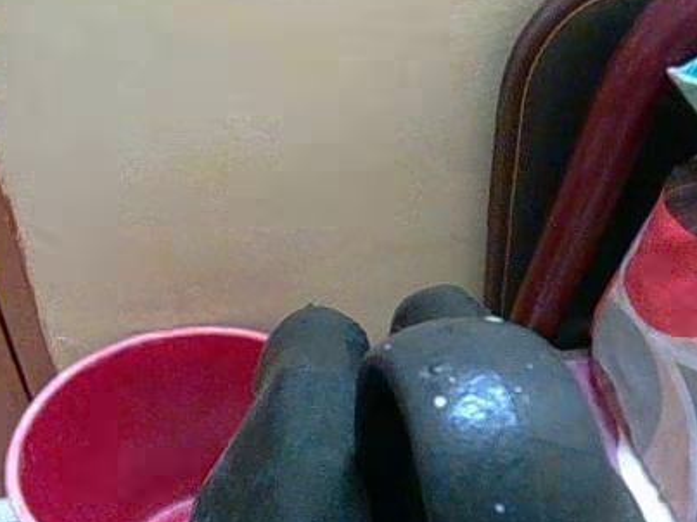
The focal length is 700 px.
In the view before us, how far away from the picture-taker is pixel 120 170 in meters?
0.596

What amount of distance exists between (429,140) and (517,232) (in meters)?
0.116

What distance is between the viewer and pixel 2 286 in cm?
64.9

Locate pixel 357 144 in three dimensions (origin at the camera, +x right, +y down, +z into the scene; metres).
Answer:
(0.008, -0.103, 0.625)

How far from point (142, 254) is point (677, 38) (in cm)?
47.0

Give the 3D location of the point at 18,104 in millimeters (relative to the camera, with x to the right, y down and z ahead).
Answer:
(-255, -121, 546)

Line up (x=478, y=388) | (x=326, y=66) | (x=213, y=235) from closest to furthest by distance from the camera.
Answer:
(x=478, y=388), (x=326, y=66), (x=213, y=235)

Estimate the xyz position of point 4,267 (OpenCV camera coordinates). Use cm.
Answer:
(-31.4, 0.5, 63.6)

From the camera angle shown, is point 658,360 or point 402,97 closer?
point 658,360

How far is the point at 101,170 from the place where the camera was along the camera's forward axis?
23.33 inches

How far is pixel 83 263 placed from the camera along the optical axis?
2.132 ft

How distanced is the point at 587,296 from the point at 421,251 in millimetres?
174

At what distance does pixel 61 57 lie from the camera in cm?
53.0

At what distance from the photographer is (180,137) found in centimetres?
58.7

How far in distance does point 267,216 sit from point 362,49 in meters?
0.175

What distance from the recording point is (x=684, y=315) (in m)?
0.494

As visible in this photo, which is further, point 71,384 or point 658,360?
point 71,384

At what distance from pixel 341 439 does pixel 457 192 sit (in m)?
0.631

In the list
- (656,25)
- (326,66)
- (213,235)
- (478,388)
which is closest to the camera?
(478,388)

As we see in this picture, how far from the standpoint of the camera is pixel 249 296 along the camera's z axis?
0.711 meters

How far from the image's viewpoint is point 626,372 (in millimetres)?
553

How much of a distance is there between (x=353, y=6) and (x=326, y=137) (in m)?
0.112

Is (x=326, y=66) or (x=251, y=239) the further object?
(x=251, y=239)
